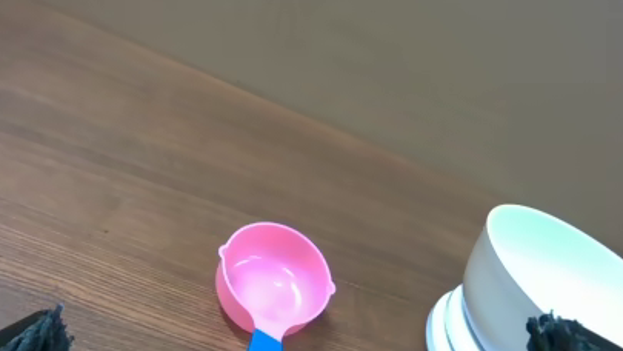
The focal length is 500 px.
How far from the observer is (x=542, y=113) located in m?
0.612

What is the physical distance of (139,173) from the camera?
0.399m

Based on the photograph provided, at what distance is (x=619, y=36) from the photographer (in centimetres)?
55.4

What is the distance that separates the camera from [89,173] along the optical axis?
37.5 cm

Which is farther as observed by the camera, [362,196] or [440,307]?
[362,196]

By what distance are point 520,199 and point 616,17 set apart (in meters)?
0.254

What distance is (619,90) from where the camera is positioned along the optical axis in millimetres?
588

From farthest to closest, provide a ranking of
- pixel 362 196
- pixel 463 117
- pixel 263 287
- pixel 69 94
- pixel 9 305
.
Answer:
pixel 463 117 > pixel 362 196 > pixel 69 94 > pixel 263 287 > pixel 9 305

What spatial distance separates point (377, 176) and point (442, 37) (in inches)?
7.00

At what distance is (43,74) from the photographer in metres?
0.459

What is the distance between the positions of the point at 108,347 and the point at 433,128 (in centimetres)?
47.7

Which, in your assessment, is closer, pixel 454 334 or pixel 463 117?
pixel 454 334

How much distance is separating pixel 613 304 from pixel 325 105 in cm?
37.7

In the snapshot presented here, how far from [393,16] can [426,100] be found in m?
0.114

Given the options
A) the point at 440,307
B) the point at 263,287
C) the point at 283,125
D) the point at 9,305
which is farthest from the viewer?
the point at 283,125

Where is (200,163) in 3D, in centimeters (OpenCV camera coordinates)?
(-9.9, -1.0, 44.6)

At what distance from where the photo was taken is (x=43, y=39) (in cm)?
51.2

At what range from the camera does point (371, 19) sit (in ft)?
1.875

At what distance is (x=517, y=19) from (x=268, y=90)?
0.993ft

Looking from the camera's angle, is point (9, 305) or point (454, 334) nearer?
point (9, 305)

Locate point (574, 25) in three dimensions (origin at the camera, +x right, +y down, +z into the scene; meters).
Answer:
(0.295, -0.169, 0.554)

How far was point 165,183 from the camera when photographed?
0.402 meters

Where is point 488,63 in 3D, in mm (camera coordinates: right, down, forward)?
(209, -132, 586)
